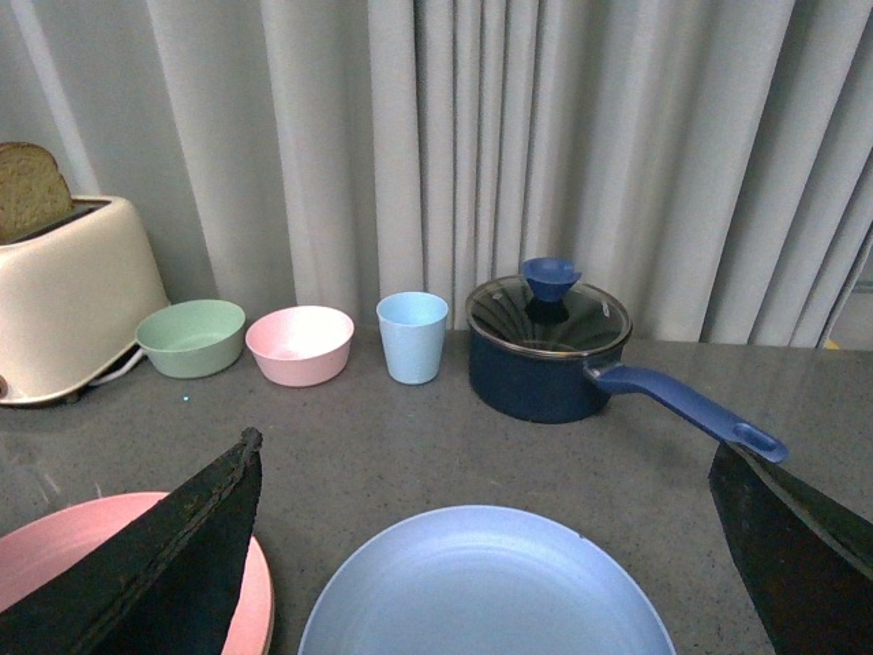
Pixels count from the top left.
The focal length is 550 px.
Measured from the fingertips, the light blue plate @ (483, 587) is 31.8 cm away.
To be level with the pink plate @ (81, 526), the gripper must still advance 19.3 cm.
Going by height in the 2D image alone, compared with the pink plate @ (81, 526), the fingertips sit higher.
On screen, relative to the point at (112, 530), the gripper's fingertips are higher.
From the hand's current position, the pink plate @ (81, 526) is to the left.
